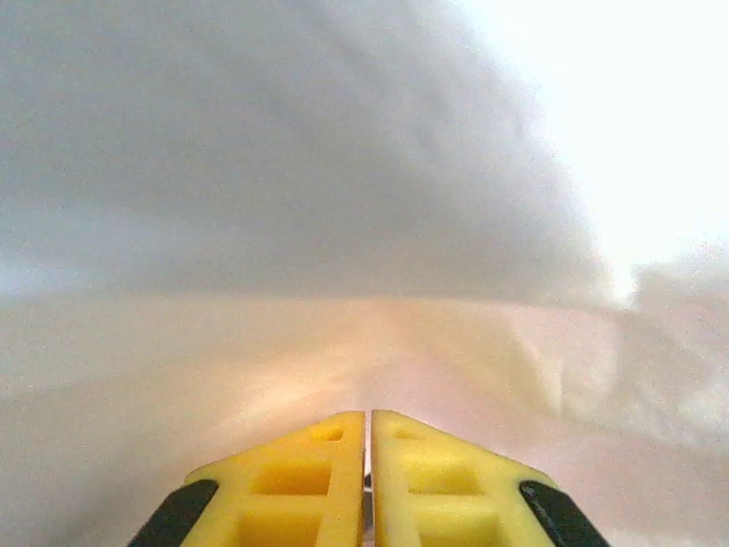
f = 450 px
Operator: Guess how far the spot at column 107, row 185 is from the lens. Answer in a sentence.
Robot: The estimated depth of the spot at column 107, row 185 from the camera is 0.211 m.
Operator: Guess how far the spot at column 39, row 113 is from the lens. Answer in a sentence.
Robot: The estimated depth of the spot at column 39, row 113 from the camera is 0.223 m.
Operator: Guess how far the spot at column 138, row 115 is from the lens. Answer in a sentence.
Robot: The estimated depth of the spot at column 138, row 115 from the camera is 0.223 m.
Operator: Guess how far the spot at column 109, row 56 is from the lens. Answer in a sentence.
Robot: The estimated depth of the spot at column 109, row 56 from the camera is 0.232 m.
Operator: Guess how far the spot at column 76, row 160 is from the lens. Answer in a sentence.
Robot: The estimated depth of the spot at column 76, row 160 from the camera is 0.215 m.
